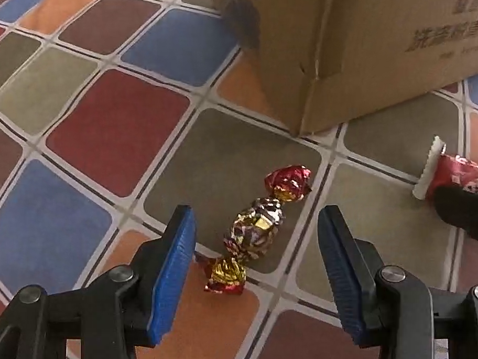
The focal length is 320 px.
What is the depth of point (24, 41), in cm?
21.9
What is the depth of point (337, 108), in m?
0.15
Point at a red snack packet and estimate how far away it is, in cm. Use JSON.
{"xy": [442, 168], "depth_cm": 13.6}
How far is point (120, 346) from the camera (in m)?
0.05
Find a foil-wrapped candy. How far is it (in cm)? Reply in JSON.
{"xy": [256, 225], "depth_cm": 11.8}
